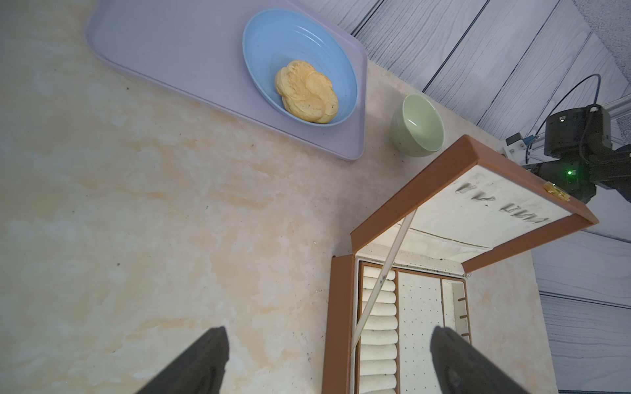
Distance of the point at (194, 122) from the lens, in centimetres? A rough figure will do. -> Approximately 28 cm
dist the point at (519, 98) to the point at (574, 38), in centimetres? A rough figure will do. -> Approximately 13 cm
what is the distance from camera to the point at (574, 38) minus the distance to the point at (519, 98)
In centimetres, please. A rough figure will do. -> Approximately -12 cm
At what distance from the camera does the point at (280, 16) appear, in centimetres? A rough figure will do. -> Approximately 35 cm
